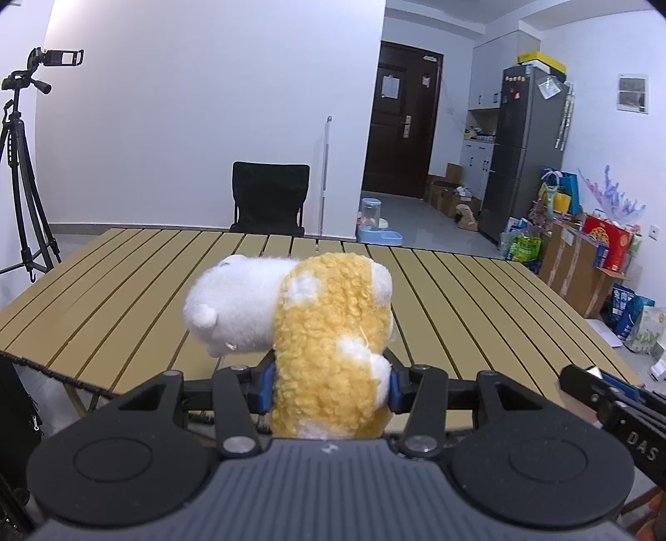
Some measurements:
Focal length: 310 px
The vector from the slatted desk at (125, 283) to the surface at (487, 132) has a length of 4.20 m.
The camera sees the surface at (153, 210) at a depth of 1.86 m.
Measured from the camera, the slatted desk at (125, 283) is 0.47 m away.
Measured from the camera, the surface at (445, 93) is 3.54 m away.
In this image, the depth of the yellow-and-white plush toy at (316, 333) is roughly 0.12 m.
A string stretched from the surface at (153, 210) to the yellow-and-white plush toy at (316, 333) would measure 2.19 m.
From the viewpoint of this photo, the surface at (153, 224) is 1.90 m away.
